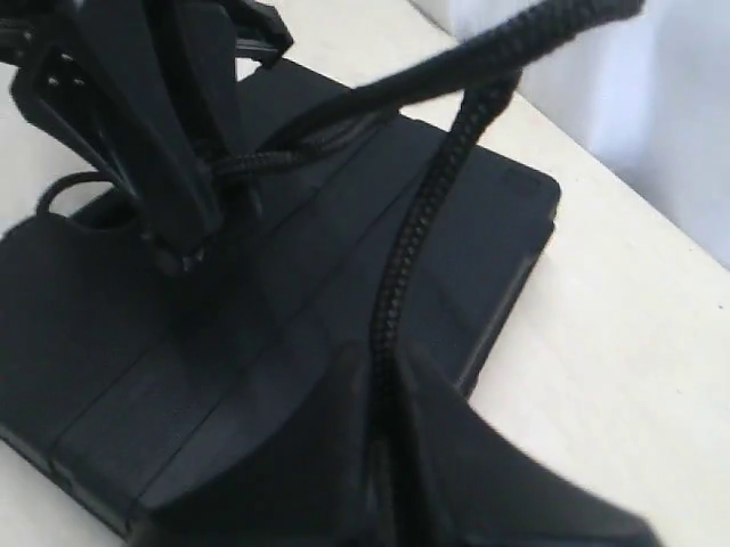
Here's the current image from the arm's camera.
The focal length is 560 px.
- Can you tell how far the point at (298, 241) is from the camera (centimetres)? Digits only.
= 26.2
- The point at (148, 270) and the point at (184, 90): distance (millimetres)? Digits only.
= 101
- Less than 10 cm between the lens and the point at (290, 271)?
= No
